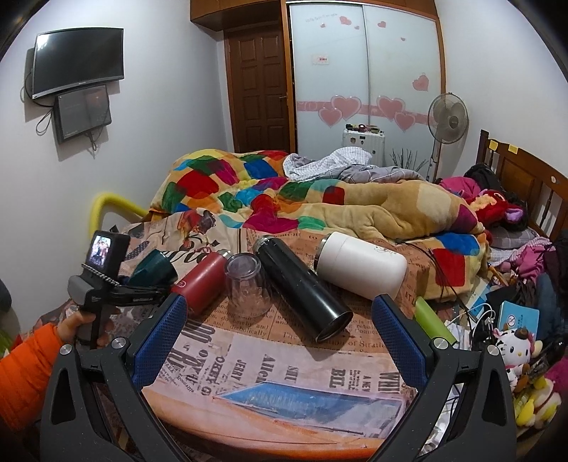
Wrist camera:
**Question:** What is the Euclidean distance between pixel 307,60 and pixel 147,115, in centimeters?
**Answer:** Straight line: 147.6 centimeters.

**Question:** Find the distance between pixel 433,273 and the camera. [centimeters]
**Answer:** Roughly 45.3 centimeters.

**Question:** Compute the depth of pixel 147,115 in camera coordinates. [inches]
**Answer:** Pixel 147,115 sits about 52.0 inches away.

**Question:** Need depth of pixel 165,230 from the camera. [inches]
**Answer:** 28.2 inches from the camera.

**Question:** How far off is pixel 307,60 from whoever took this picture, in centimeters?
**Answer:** 153.3 centimeters, roughly.

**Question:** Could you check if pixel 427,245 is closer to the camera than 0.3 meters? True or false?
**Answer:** False

